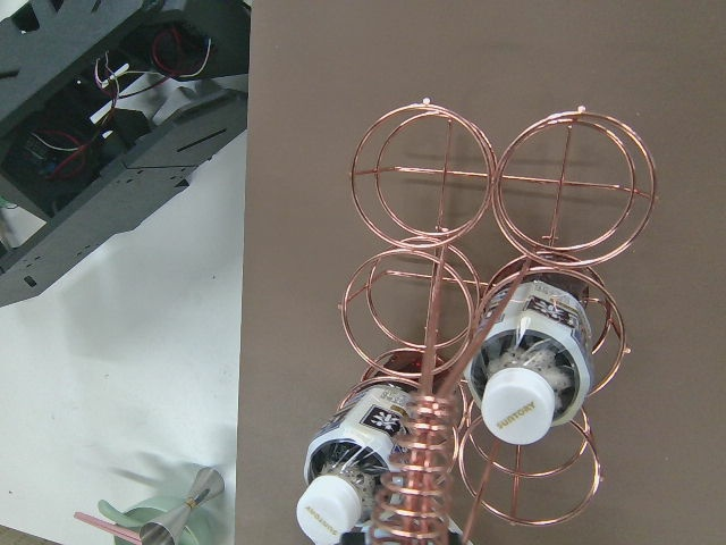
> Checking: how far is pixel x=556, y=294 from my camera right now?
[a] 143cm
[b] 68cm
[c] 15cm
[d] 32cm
[d]
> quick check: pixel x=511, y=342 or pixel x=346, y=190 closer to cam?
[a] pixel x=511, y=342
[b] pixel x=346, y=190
[a]
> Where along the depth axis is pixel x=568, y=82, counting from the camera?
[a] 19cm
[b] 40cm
[b]
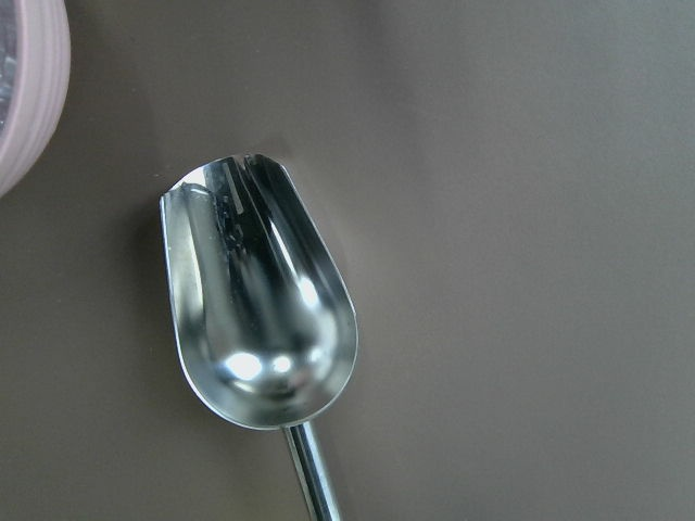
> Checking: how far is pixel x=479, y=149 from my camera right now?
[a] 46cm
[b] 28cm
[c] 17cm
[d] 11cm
[b]
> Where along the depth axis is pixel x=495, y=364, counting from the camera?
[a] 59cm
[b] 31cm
[b]
